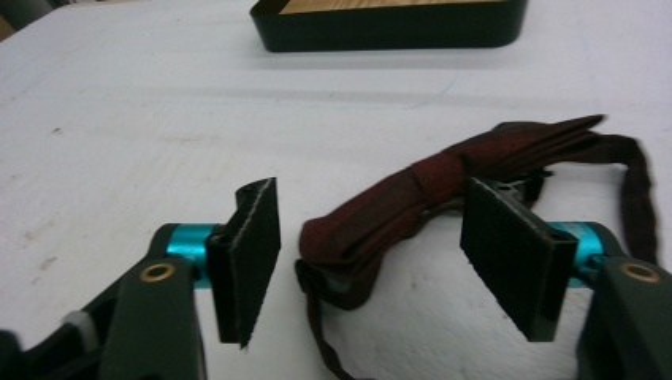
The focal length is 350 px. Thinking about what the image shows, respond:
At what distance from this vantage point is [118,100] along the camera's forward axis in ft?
0.952

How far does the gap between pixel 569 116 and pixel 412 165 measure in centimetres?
10.0

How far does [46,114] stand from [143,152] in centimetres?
14.8

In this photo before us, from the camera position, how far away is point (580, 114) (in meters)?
0.174

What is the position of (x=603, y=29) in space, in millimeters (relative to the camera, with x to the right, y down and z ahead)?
(168, -101, 215)

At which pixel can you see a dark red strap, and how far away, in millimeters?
(444, 186), 137 millimeters

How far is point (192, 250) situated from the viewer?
7.4cm

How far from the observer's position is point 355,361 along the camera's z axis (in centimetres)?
12.2

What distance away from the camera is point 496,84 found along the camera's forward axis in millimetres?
202

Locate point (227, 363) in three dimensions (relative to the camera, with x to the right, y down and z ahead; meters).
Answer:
(-0.041, 0.067, 0.131)

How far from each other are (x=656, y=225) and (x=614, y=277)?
91mm

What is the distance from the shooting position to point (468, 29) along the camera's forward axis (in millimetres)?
221

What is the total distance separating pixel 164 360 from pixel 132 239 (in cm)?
16.0

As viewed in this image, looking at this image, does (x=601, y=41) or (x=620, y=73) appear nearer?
(x=620, y=73)

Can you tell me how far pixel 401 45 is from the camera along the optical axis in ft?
0.796

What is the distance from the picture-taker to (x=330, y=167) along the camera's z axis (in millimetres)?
187

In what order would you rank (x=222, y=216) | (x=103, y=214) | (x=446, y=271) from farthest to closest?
(x=103, y=214) > (x=222, y=216) > (x=446, y=271)

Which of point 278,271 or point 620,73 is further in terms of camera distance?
point 620,73
